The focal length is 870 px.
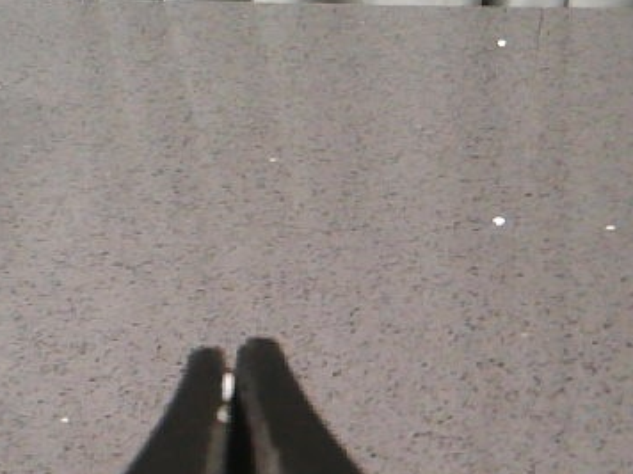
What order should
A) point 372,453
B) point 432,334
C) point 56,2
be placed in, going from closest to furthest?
point 372,453, point 432,334, point 56,2

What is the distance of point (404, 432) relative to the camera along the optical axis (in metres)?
0.42

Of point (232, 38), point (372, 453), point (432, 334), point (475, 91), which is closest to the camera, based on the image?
point (372, 453)

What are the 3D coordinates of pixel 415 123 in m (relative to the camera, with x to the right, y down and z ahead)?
(0.065, -0.075, 0.582)

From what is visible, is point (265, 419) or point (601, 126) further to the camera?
point (601, 126)

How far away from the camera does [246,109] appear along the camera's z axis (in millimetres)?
611

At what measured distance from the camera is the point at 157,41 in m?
0.69

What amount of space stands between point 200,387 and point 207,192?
0.46 metres

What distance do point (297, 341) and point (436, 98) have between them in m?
0.22

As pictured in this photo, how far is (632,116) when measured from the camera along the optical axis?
1.860ft

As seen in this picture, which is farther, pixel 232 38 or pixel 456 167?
pixel 232 38

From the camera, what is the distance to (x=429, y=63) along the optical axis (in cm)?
62.9

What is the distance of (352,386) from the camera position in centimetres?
44.1

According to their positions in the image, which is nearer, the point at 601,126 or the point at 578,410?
the point at 578,410

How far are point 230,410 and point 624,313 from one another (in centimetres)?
40.1

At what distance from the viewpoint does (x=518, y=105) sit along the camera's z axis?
58.6 cm

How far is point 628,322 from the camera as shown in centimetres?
45.7

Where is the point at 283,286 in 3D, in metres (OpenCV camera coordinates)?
(-0.018, 0.028, 0.491)

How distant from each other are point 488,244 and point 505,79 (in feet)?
0.52

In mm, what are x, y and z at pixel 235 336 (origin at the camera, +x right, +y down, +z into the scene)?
(-43, 53, 469)

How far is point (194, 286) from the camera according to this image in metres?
0.50

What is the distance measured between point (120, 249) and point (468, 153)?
0.22 metres

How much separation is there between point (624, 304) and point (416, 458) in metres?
0.14
